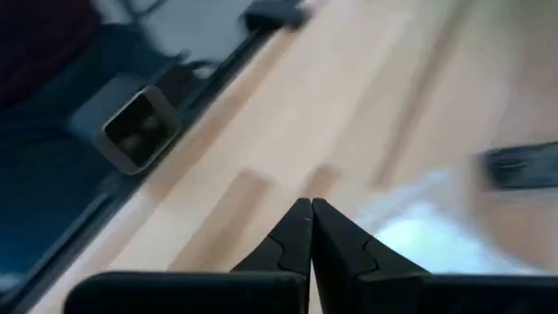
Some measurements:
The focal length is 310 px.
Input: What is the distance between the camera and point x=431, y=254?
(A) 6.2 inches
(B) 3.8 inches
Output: A
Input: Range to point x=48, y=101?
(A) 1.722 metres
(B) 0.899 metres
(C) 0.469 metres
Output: C
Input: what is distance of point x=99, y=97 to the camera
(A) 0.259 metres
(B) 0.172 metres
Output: B
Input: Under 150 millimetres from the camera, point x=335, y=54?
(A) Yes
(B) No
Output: B
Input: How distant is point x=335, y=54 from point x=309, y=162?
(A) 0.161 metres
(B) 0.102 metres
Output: B
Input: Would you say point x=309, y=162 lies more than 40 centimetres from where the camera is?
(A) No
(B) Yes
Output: A
